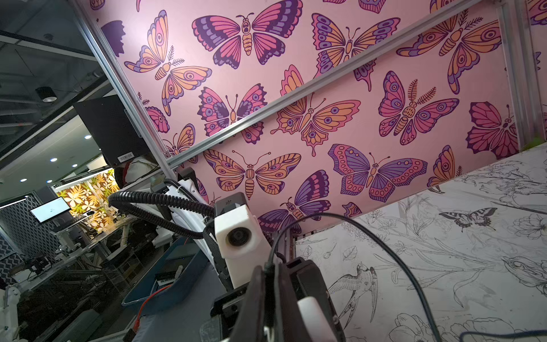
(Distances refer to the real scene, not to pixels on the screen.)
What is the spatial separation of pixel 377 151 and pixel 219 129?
19.80 inches

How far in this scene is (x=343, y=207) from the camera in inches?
25.82

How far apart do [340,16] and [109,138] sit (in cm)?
84.5

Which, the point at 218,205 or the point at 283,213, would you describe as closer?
the point at 218,205

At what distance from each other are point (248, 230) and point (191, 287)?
23.92 inches

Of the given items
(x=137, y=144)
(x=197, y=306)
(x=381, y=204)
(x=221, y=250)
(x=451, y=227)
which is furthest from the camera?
(x=137, y=144)

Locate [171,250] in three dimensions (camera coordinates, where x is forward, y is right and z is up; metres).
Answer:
(0.837, -0.419, -0.342)

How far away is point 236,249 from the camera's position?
162 millimetres

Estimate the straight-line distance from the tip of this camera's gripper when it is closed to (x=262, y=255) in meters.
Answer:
0.09

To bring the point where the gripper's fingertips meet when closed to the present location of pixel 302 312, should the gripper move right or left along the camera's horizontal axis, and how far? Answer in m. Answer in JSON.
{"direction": "right", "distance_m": 0.019}

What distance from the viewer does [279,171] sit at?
2.123 feet

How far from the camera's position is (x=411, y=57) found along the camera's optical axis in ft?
1.72

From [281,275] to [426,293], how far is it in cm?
39.0

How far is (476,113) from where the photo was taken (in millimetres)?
541

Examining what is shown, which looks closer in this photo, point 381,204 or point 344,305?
point 344,305

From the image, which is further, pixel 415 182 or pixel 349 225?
pixel 415 182

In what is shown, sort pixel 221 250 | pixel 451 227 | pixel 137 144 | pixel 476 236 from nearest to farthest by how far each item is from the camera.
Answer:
pixel 221 250 → pixel 476 236 → pixel 451 227 → pixel 137 144

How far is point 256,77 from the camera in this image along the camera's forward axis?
1.919 ft

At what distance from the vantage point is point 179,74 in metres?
0.61

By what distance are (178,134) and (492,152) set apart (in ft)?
3.18

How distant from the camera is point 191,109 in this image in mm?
632

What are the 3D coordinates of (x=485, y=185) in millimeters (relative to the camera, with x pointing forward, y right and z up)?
(453, 512, -41)

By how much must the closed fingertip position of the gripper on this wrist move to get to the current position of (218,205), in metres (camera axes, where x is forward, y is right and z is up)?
(0.085, -0.045, 0.017)

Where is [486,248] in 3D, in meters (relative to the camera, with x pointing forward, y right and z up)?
(0.341, 0.386, -0.136)

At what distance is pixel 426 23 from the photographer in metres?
0.48

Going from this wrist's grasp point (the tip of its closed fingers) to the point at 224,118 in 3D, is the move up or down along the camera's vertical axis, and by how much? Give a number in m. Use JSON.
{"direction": "up", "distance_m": 0.195}

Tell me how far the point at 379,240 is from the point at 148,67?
80.7 cm
